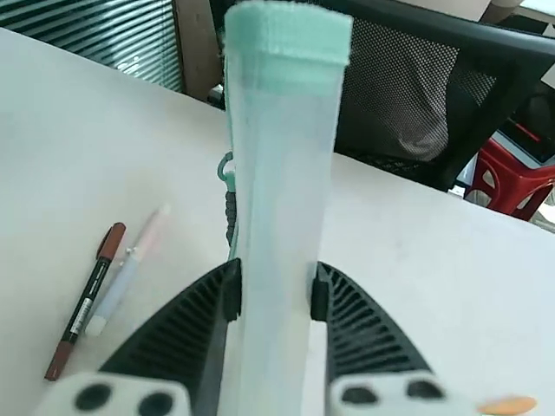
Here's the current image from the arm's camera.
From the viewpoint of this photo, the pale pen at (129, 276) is 331 mm away.
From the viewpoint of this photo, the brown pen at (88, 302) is 303 mm away.
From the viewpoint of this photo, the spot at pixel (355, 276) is 382 mm away.
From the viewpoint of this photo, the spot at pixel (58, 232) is 347 mm away.
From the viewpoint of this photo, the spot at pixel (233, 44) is 96 mm away.
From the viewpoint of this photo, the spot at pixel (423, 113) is 602 mm away.
